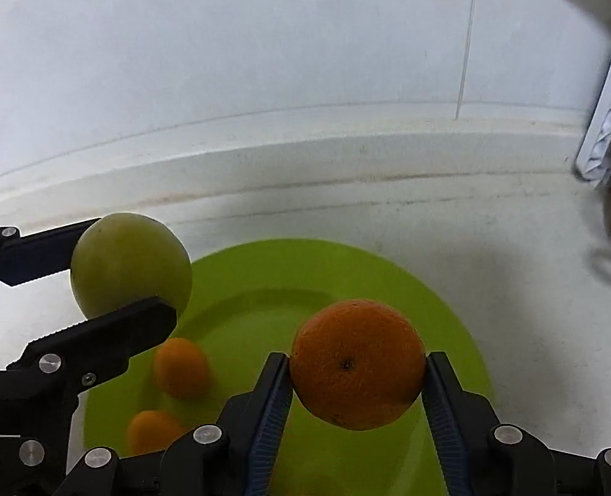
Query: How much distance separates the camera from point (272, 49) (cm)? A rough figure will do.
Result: 24
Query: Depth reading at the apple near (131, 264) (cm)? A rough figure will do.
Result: 12
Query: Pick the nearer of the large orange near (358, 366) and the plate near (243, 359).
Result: large orange
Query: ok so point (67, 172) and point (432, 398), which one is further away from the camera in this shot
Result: point (67, 172)
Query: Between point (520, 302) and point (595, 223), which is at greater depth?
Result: point (595, 223)
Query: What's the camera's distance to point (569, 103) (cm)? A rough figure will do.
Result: 26
